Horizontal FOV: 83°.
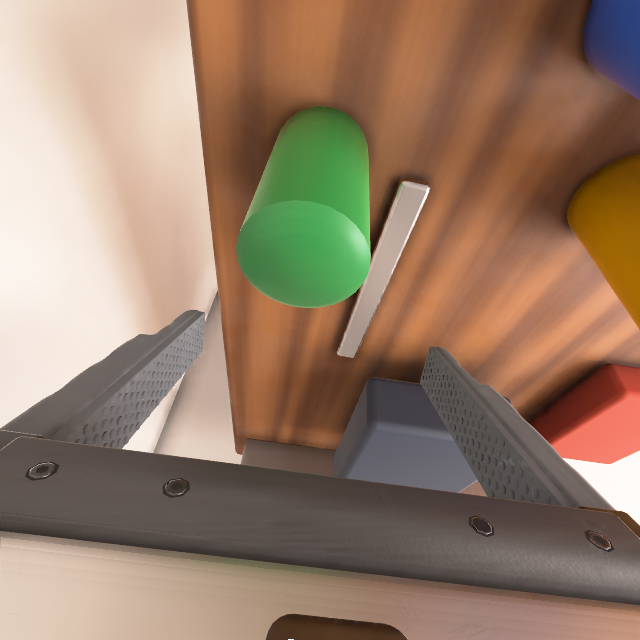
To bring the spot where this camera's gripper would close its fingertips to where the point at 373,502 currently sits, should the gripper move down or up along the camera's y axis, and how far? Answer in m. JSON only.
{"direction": "down", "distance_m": 0.020}

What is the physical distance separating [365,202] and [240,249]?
0.05m

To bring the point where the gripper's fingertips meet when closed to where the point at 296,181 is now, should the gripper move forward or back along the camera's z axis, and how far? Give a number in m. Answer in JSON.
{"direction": "back", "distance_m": 0.079}

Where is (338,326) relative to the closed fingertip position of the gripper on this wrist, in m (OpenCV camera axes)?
(0.018, -0.011, 0.097)

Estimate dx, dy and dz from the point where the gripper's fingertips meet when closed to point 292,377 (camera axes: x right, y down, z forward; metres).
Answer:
(-0.026, 0.043, 0.163)

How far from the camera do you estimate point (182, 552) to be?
2.19 inches

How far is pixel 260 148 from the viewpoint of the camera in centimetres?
19.8

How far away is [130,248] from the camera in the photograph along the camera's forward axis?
0.46 meters

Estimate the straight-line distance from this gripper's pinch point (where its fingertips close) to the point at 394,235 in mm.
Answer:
86

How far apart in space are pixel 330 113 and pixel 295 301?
0.320 ft

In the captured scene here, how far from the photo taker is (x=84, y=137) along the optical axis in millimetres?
342

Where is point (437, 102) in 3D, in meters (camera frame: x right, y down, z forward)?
(0.057, -0.106, 0.174)

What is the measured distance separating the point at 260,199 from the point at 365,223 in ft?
0.13

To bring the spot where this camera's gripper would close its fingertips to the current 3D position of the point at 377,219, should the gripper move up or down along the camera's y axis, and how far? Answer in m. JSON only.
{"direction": "up", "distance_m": 0.080}

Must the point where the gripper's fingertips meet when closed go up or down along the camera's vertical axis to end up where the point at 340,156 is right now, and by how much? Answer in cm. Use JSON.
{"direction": "up", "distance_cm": 8.4}

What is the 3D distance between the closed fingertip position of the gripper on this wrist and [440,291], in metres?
0.12

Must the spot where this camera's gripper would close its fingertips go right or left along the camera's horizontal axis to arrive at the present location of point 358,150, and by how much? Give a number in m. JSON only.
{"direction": "right", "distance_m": 0.020}

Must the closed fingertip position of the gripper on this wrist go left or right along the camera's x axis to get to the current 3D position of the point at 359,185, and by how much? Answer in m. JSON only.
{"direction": "right", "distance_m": 0.018}

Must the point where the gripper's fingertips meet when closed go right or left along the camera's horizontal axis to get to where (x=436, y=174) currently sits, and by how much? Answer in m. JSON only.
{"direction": "right", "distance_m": 0.068}

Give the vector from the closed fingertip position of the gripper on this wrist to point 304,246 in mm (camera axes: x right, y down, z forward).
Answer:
(-3, -43, -79)
